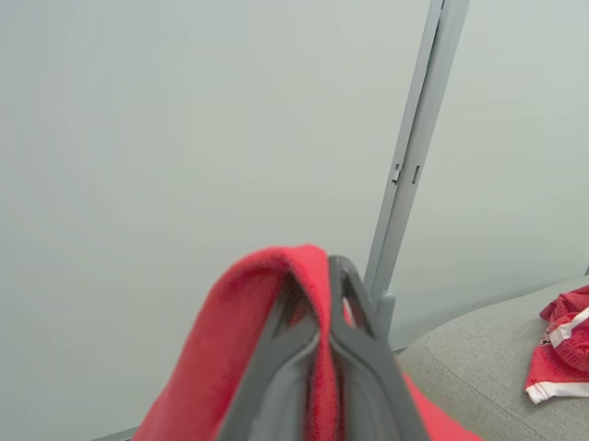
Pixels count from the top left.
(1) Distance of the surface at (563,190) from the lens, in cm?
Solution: 112.2
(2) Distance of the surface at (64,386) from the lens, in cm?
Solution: 58.4
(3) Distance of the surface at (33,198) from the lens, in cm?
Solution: 48.6
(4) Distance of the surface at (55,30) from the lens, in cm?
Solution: 43.8
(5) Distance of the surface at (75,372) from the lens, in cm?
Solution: 58.5
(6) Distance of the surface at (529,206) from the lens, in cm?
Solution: 106.6
